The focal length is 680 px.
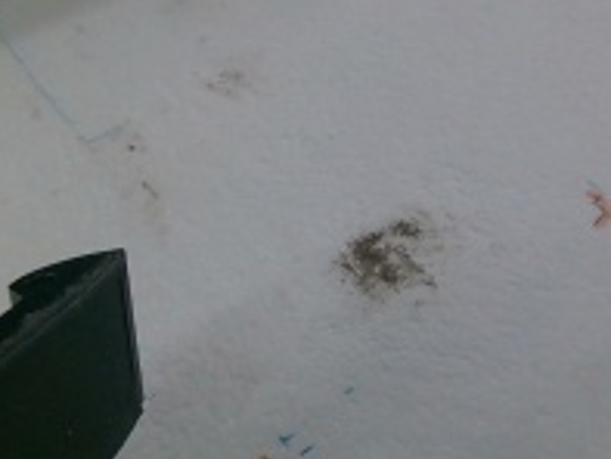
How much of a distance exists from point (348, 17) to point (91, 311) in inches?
5.88

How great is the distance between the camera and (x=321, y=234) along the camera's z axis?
167 mm

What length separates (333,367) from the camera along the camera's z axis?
5.84 inches

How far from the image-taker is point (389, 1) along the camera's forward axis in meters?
0.210

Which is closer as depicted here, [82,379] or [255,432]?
[82,379]

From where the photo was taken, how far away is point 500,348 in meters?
0.146

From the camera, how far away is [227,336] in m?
0.156

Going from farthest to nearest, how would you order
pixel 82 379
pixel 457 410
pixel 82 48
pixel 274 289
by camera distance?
pixel 82 48, pixel 274 289, pixel 457 410, pixel 82 379

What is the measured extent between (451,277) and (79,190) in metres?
0.098

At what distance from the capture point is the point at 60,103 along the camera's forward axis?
0.199 metres

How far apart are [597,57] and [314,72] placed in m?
0.083

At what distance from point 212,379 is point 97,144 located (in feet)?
0.252

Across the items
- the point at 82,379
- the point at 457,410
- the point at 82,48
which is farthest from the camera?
the point at 82,48

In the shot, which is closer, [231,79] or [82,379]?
[82,379]

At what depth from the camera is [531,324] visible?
14.8 cm

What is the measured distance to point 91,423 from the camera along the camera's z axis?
0.275 feet

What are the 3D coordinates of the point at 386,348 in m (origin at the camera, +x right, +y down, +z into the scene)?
(0.018, 0.027, 0.149)

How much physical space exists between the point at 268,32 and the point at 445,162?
7.1cm

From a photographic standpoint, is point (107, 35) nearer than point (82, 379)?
No

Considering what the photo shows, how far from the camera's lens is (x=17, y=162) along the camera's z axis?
0.620 feet

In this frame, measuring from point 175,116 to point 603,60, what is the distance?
0.406 feet

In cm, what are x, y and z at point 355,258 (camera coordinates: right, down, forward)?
(1.2, 0.7, 16.2)

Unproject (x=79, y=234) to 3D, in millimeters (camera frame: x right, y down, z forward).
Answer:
(-55, 1, 175)
